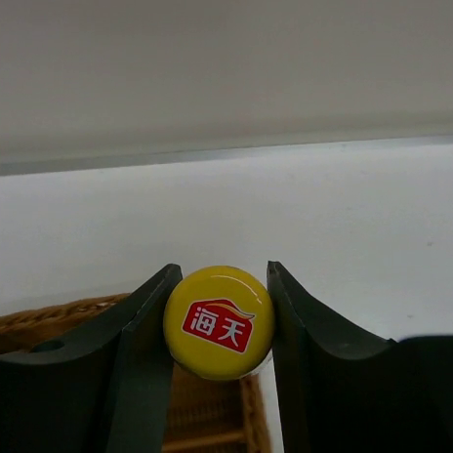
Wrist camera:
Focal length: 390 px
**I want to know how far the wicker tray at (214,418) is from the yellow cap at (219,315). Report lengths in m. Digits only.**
0.260

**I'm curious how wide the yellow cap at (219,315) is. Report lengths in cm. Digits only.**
3.0

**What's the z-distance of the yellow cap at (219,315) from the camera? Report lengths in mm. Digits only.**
105

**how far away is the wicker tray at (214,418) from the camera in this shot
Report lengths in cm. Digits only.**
32.3

